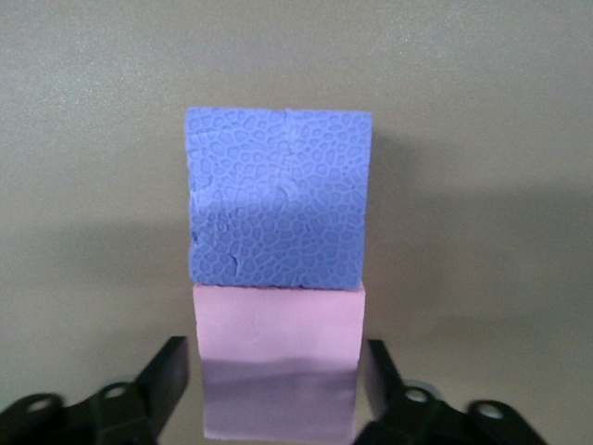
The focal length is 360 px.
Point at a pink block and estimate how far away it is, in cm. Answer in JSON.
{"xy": [278, 361], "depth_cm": 12.8}
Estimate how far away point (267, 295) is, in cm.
12.1
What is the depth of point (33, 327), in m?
0.194
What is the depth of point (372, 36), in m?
0.155
